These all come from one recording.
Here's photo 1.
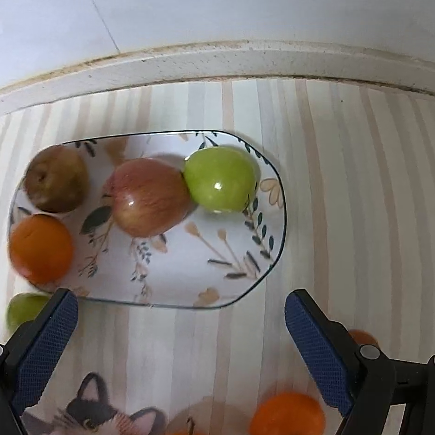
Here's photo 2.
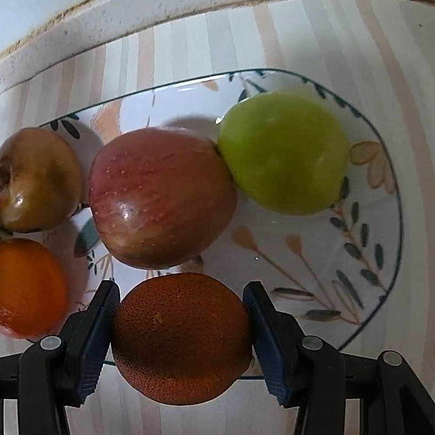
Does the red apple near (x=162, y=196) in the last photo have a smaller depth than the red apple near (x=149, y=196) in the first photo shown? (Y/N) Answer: Y
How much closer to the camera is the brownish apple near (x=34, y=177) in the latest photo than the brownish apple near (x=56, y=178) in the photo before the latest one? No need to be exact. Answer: 0.09 metres
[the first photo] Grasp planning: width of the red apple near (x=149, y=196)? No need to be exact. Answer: around 0.06 metres
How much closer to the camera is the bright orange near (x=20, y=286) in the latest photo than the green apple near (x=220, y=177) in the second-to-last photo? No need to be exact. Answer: 0.07 metres
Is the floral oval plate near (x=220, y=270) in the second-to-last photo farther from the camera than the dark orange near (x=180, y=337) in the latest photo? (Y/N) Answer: Y
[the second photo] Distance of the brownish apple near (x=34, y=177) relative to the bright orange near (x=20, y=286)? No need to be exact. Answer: around 0.06 metres
